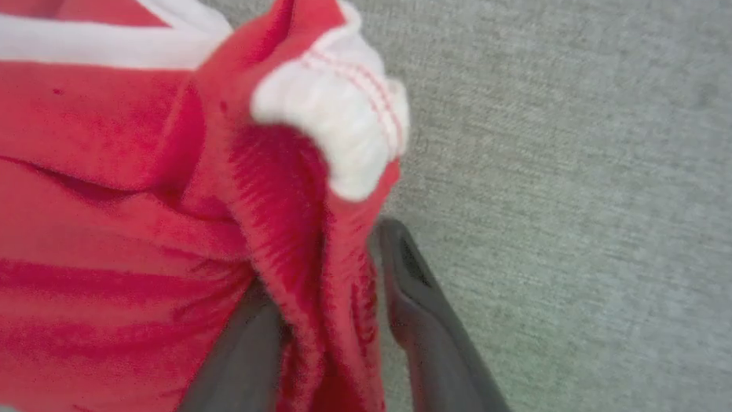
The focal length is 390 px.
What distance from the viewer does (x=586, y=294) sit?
0.326 ft

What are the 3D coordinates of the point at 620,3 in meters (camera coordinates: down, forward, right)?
(-0.047, 0.091, 0.059)

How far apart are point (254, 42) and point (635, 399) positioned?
127 mm

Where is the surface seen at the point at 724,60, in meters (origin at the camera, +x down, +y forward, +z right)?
(-0.033, 0.092, 0.082)

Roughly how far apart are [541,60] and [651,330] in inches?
2.77

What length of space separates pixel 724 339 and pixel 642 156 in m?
0.05

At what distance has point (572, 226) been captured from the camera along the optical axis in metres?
0.10

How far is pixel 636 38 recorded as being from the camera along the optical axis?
0.303 feet

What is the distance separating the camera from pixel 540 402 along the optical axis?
10.3 centimetres

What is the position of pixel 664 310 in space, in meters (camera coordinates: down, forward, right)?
(0.025, 0.099, 0.072)

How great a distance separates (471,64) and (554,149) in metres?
0.03

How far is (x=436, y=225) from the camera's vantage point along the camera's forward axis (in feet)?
0.32

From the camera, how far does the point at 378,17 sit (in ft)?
0.30

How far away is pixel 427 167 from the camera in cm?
9.7

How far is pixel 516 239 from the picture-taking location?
0.10 meters

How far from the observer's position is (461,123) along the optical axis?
95 mm

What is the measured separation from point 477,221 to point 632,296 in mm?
41
